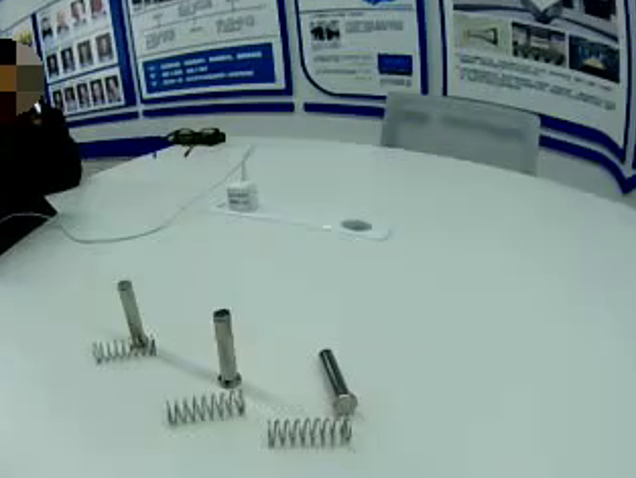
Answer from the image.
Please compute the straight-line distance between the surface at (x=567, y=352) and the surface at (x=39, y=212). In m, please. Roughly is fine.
It comes to 0.78 meters.

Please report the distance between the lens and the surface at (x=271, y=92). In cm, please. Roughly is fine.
246 centimeters or so.

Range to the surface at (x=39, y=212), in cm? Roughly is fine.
Around 63 centimeters.

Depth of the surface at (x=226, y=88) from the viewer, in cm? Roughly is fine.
256 centimeters, roughly.

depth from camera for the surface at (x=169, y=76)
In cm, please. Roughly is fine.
The camera is 269 centimeters from the surface at (x=169, y=76).

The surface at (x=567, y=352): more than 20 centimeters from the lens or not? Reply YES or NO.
YES

